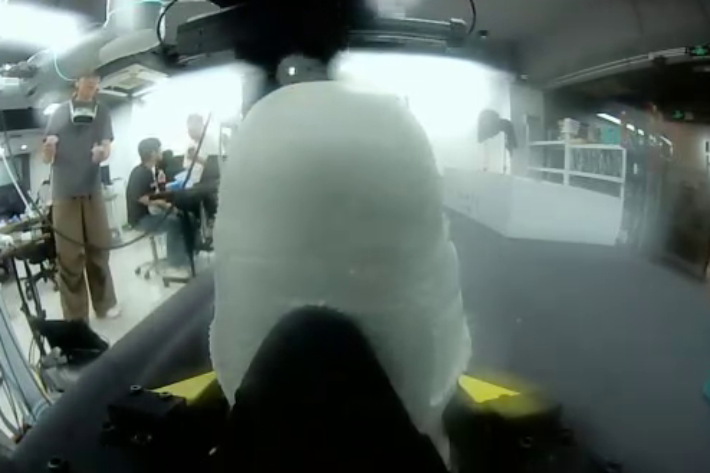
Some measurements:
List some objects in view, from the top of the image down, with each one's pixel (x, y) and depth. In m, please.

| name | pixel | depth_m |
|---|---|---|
| black monitor | [211, 171] | 2.133 |
| office chair | [145, 269] | 2.422 |

